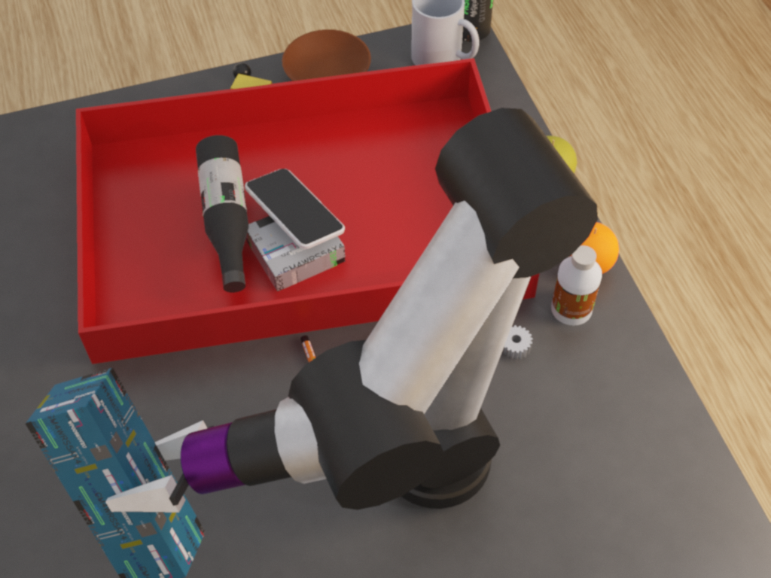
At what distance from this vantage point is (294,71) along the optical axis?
1698 millimetres

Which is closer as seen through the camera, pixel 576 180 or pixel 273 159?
pixel 576 180

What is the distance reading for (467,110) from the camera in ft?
5.45

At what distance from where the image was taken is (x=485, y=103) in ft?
5.14

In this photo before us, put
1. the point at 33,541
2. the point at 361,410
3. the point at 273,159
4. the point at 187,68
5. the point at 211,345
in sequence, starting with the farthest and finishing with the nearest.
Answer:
the point at 187,68 → the point at 273,159 → the point at 211,345 → the point at 33,541 → the point at 361,410

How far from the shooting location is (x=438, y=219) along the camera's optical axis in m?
1.53

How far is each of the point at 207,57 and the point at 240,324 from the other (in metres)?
1.55

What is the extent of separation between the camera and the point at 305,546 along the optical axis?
4.109 feet

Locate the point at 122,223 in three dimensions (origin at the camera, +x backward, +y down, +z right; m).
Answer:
(-1.534, -0.094, -0.379)

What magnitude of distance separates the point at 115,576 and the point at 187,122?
702 mm

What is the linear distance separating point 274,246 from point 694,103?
5.142 feet

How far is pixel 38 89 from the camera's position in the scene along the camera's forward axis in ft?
8.88

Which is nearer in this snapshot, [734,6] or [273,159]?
[273,159]

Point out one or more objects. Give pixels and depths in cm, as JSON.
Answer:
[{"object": "phone", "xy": [294, 208], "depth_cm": 148.0}, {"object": "box", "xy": [288, 255], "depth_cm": 145.3}]

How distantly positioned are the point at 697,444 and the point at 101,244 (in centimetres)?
85.4

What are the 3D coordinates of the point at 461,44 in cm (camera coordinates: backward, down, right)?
(-170.1, -39.2, 12.1)

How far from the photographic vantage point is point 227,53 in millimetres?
2778

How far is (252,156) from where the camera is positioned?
1608 mm
